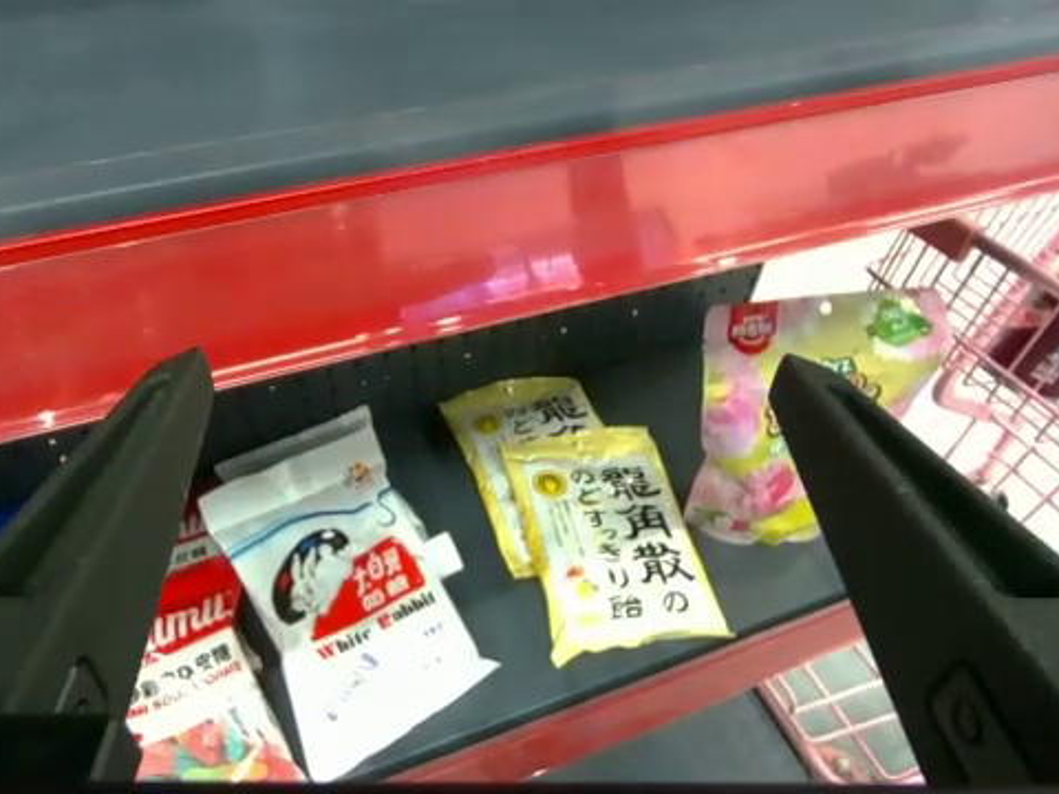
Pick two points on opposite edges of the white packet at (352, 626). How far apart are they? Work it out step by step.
Physical size ≈ 20.7 cm
Edge pixels: (270, 468), (407, 730)
Size in pixels = sqrt((407 - 270)^2 + (730 - 468)^2) = 296 px
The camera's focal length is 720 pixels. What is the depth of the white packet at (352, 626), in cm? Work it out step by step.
Distance from the camera = focal length * physical size / size in pixels = 720 * 20.7 / 296 = 50.4 cm
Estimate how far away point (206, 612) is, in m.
0.479
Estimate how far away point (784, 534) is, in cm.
56.9
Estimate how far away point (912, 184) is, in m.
0.198
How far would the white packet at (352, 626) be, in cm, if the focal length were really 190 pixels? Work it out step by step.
Distance from the camera = focal length * physical size / size in pixels = 190 * 20.7 / 296 = 13.3 cm
